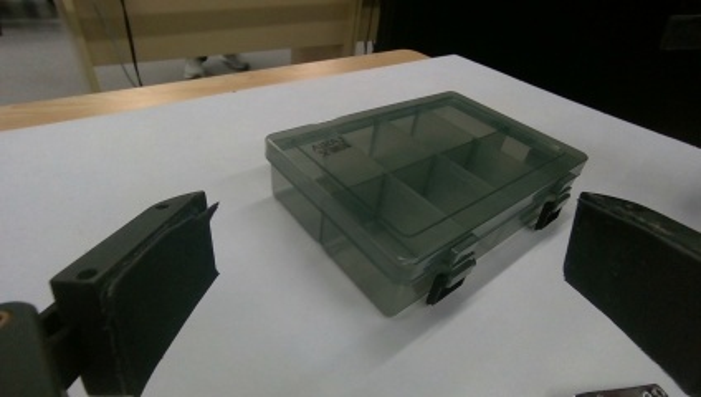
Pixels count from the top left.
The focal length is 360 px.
The spot at pixel (63, 83) lies at roughly 1858 mm from the camera.
Relative to the camera, the spot at pixel (263, 60) sits at a depth of 2420 mm.
The spot at pixel (632, 310) appears at a camera distance of 76 mm.
Weighing the spot at pixel (298, 351) against the spot at pixel (271, 209) for camera distance, the nearer is the spot at pixel (298, 351).
The distance from the camera to the spot at pixel (465, 116) is 309 mm.
The distance between the lens and the spot at pixel (662, 151) is 394 mm.
